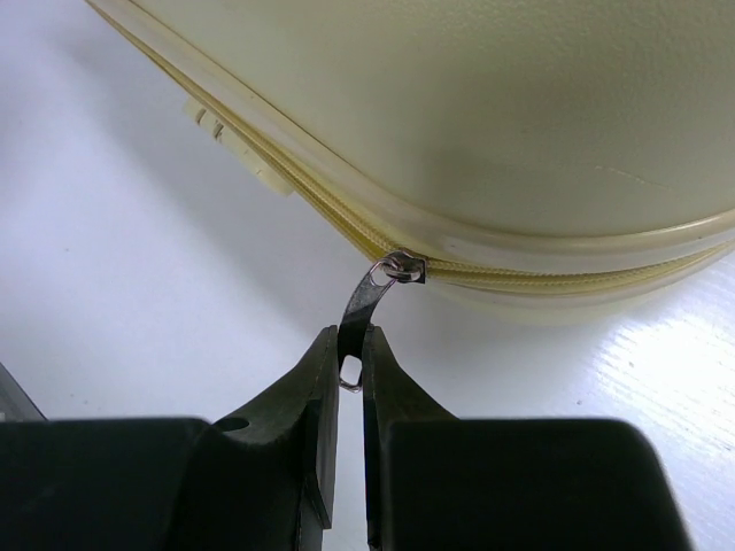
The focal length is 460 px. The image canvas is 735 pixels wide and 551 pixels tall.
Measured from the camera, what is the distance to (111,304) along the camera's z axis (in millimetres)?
315

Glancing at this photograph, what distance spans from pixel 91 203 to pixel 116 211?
0.028 metres

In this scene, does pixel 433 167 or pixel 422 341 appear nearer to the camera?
pixel 433 167

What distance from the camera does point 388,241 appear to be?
5.23 inches

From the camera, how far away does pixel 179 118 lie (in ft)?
1.156

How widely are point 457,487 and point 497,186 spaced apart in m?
0.087

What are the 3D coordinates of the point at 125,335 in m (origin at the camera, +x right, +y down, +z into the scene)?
(-0.165, 0.038, 0.304)

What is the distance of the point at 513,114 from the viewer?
0.302 ft

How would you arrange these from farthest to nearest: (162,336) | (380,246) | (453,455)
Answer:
(162,336) > (380,246) > (453,455)

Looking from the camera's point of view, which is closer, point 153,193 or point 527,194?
point 527,194

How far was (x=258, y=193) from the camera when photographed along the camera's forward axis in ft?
1.016

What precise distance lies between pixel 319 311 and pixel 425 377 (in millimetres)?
73

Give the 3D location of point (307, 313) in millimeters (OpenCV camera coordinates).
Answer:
(-37, 21, 272)

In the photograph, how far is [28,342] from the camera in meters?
0.325

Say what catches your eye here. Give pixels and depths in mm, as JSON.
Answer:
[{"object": "slider", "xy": [402, 269], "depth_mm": 128}]

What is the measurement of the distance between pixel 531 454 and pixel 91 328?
350mm

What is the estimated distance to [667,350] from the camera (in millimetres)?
214

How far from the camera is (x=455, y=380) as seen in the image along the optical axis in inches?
9.34
